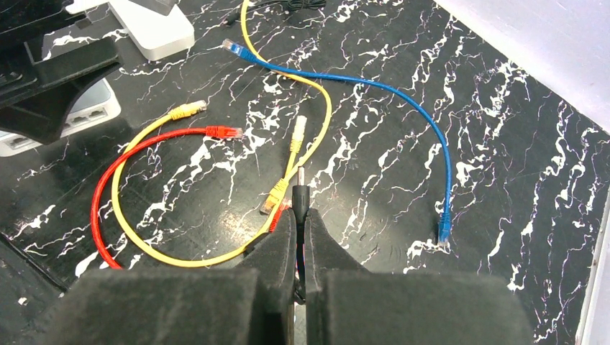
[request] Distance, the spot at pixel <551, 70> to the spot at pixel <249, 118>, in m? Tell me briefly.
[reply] It's about 0.570 m.
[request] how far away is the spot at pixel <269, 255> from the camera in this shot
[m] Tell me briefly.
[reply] Somewhere near 0.089 m.
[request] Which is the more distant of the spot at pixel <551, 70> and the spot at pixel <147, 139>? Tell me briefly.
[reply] The farther one is the spot at pixel <551, 70>.
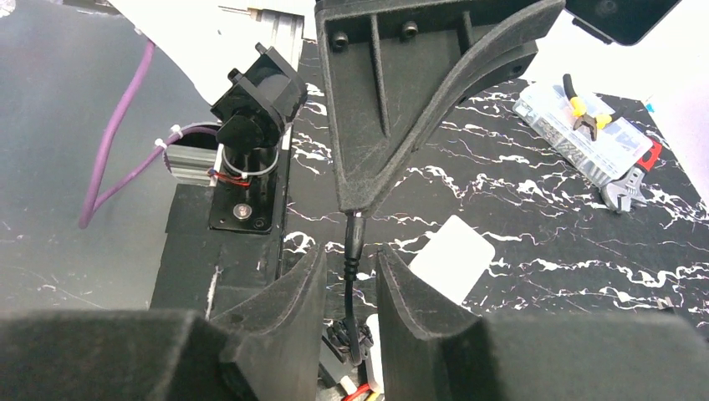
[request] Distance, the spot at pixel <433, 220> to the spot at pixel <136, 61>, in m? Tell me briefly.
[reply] It's about 0.465 m.
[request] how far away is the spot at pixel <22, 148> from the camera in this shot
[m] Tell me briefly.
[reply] Somewhere near 0.401 m.
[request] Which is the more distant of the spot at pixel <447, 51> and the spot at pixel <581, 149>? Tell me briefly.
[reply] The farther one is the spot at pixel <581, 149>.
